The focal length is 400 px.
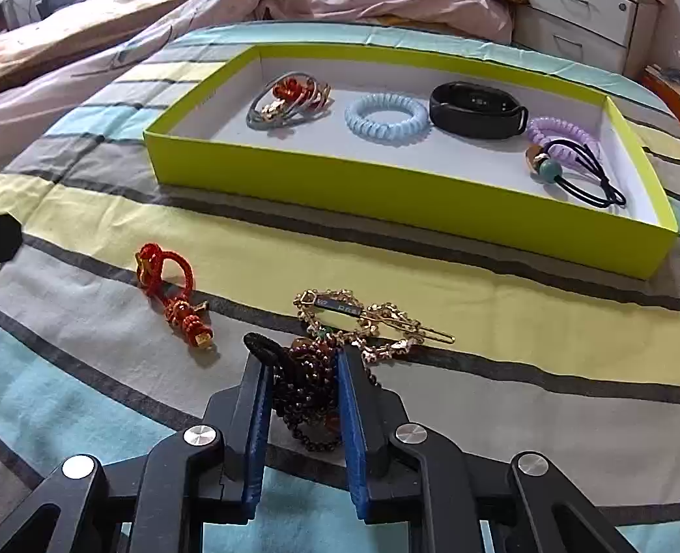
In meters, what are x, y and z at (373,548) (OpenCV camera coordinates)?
(0.012, 0.082, 0.101)

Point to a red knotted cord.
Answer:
[174, 290]

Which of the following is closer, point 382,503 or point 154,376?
point 382,503

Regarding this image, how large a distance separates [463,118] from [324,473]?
0.678 feet

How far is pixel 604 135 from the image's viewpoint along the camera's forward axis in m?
0.230

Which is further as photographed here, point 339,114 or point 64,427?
point 339,114

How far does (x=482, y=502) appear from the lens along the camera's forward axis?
68 millimetres

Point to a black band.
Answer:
(477, 111)

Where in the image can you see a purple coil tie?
(561, 134)

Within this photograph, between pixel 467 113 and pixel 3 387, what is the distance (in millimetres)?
288

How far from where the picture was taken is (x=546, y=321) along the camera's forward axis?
152 mm

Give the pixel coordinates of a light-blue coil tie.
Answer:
(387, 117)

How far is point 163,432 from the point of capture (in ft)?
0.408

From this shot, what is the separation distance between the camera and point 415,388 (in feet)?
0.449

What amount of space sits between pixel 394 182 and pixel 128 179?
162 millimetres

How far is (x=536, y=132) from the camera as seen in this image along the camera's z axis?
226mm

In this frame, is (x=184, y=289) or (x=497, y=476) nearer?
(x=497, y=476)

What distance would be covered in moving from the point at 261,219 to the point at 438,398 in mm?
117

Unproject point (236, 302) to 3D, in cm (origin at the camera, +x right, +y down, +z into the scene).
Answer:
(-4.3, 1.1, 16.1)

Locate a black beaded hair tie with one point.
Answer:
[574,176]

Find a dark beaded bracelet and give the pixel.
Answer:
(304, 394)

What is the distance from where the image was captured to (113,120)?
0.875 ft

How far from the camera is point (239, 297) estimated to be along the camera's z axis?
0.534ft
